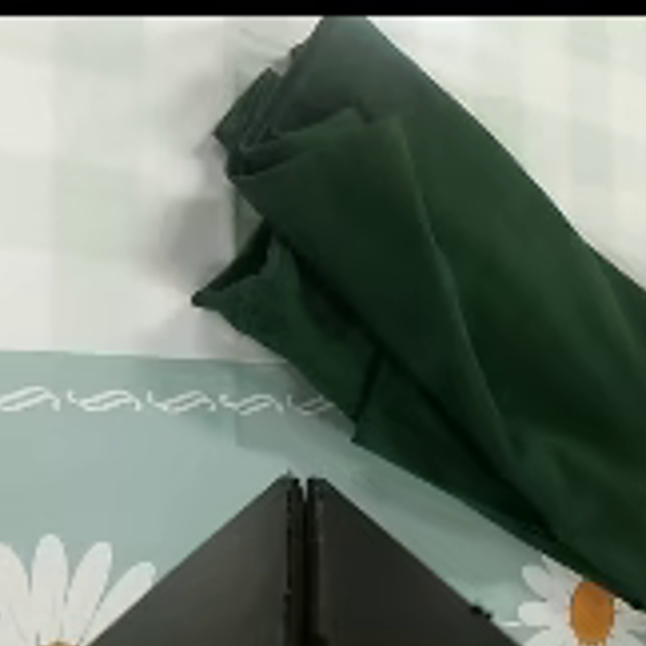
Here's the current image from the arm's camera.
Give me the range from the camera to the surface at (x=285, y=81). Approximately 0.444 m.
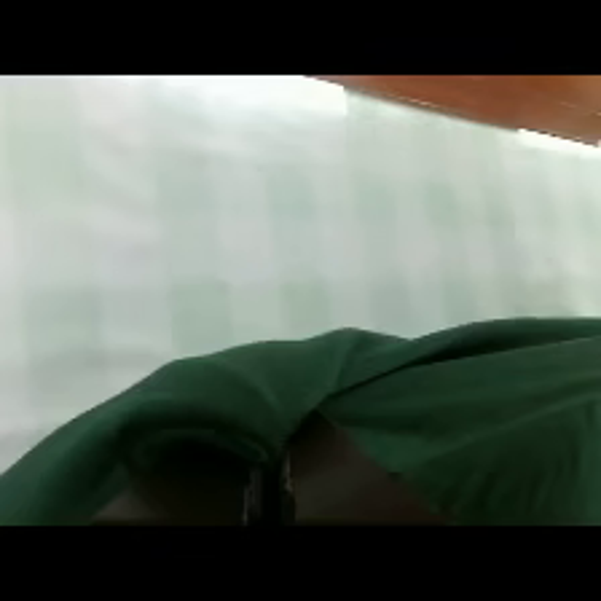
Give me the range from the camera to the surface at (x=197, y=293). Approximately 0.362 m.
